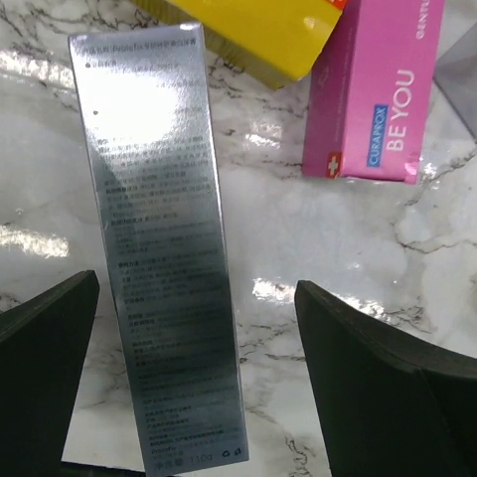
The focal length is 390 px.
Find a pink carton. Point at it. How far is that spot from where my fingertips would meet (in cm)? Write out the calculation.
Where the fingertips would meet: at (191, 292), depth: about 14.9 cm
Pink carton: at (372, 74), depth: about 13.7 cm
Forward = object depth - fingertip depth = 13.7 - 14.9 = -1.2 cm
Right of the fingertips: about 6.4 cm
Down from the fingertips: about -7.9 cm
Distance = sqrt(forward^2 + right^2 + down^2) = sqrt((-1.2)^2 + 6.4^2 + (-7.9)^2) = 10.2 cm
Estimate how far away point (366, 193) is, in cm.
18.6
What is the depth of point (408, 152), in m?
0.145
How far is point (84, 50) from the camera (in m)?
0.122
